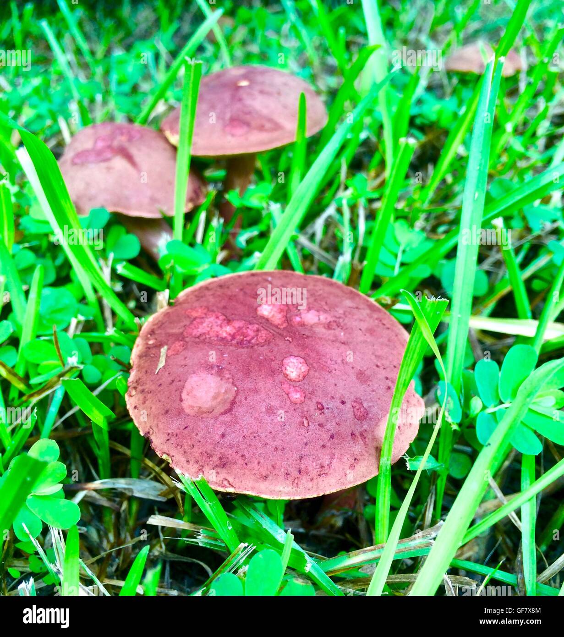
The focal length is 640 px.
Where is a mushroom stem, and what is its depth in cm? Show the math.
Position in the image: (237, 181)
Edge pixels: (226, 222), (244, 155)
Apparent size = sqrt((244 - 226)**2 + (222 - 155)**2) = 69 px
Actual size ~ 2.9 cm
Distance = focal length * actual size / apparent size = 640 * 2.9 / 69 = 26.9 cm
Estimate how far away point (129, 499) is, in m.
0.172
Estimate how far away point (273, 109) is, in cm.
23.5
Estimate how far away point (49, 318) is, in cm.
19.4
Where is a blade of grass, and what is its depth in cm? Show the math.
Position in the image: (468, 253)
Edge pixels: (436, 514), (490, 62)
Apparent size = sqrt((490 - 436)**2 + (514 - 62)**2) = 455 px
Actual size ~ 12.2 cm
Distance = focal length * actual size / apparent size = 640 * 12.2 / 455 = 17.2 cm
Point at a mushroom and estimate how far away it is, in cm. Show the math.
Position in the image: (271, 385)
Edge pixels: (130, 375), (421, 401)
Apparent size = sqrt((421 - 130)**2 + (401 - 375)**2) = 292 px
Actual size ~ 7.1 cm
Distance = focal length * actual size / apparent size = 640 * 7.1 / 292 = 15.6 cm
